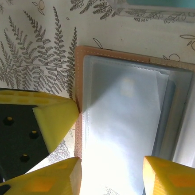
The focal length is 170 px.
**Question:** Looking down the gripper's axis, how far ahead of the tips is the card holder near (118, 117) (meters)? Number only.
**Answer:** 0.025

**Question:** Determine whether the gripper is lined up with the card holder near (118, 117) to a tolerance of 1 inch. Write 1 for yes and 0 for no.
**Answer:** 1

